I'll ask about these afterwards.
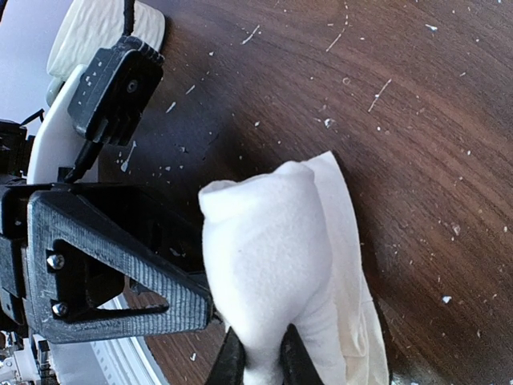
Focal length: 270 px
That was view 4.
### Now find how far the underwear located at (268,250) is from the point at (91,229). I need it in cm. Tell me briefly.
That's roughly 6.5 centimeters.

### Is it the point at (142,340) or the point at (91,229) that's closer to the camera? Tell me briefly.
The point at (91,229).

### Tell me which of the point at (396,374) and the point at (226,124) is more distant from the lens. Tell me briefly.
The point at (226,124) lies farther out.

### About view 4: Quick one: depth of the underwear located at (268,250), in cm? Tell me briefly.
The underwear located at (268,250) sits about 8.1 centimeters away.

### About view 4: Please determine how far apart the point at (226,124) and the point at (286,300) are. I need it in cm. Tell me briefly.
Around 10.8 centimeters, point to point.

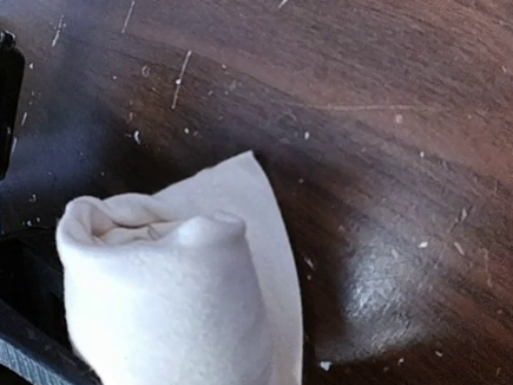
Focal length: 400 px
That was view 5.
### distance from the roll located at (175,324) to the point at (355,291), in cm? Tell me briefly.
Around 4.2 centimeters, point to point.

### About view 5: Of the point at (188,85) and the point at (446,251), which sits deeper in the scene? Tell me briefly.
It would be the point at (188,85).

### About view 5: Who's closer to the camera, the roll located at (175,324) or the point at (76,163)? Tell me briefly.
Closer: the roll located at (175,324)

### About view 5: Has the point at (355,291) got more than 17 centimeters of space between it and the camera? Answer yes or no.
no

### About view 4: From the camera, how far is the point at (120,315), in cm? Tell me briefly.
It's about 9.0 centimeters away.

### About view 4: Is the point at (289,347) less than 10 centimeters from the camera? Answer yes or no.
yes

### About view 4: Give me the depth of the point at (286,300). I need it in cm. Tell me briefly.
I'd say 7.7 centimeters.

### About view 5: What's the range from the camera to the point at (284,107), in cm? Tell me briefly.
The camera is 9.6 centimeters from the point at (284,107).

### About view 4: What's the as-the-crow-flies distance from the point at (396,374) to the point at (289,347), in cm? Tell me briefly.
Looks like 6.2 centimeters.

